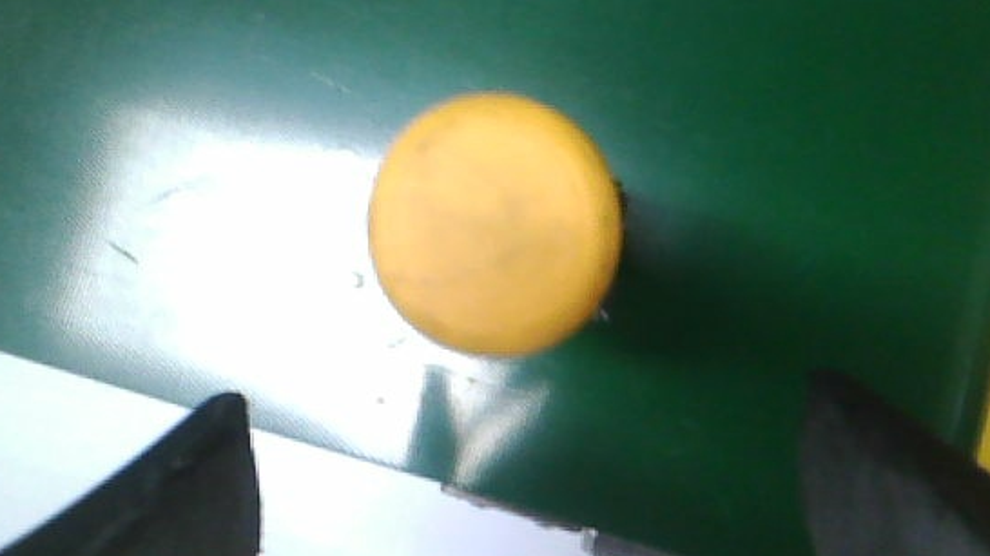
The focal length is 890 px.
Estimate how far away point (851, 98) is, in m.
0.20
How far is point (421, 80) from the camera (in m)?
0.21
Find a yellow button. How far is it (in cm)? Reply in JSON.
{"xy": [495, 212], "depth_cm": 11.3}
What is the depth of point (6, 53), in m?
0.22
